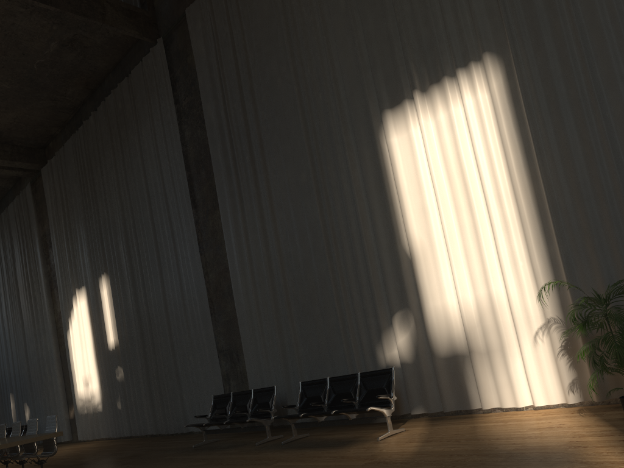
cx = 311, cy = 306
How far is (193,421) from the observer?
460 inches

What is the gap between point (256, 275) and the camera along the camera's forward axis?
10007 mm

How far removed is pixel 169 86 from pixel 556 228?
8.98 metres

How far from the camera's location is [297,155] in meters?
9.04

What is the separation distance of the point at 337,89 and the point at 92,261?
30.9ft

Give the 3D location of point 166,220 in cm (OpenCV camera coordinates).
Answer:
(-328, -192, 1203)

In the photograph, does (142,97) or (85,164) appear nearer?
(142,97)

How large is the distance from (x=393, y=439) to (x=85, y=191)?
12.1 metres

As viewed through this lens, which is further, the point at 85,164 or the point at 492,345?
the point at 85,164

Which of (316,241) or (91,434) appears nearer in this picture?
(316,241)

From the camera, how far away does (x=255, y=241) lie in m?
9.94

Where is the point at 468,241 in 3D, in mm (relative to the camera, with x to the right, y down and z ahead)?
(2040, -843, 6963)

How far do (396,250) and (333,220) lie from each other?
1356 mm

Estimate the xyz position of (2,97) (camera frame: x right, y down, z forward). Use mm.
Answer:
(-8095, -5466, 13990)

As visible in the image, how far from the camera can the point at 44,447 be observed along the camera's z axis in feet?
29.2

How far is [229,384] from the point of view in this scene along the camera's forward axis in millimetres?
11021

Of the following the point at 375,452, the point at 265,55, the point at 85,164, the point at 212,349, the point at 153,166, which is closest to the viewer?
the point at 375,452

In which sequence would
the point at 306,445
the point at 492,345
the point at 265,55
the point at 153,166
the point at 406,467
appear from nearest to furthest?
the point at 406,467, the point at 492,345, the point at 306,445, the point at 265,55, the point at 153,166

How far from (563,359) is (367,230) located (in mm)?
3340

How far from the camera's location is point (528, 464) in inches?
164

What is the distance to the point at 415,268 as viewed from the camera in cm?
748

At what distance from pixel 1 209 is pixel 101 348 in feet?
32.3

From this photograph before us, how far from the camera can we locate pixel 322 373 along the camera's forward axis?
8.91 m
